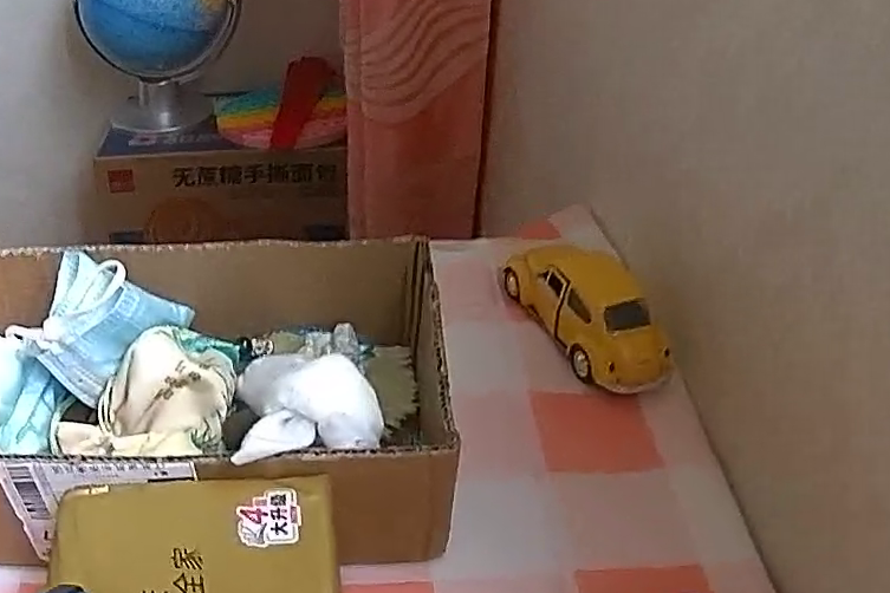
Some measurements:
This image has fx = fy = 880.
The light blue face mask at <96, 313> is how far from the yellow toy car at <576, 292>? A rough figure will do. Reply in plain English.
Around 23 centimeters.
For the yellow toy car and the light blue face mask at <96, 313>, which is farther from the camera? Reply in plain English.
It would be the yellow toy car.
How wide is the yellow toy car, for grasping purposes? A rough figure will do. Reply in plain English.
5 centimeters
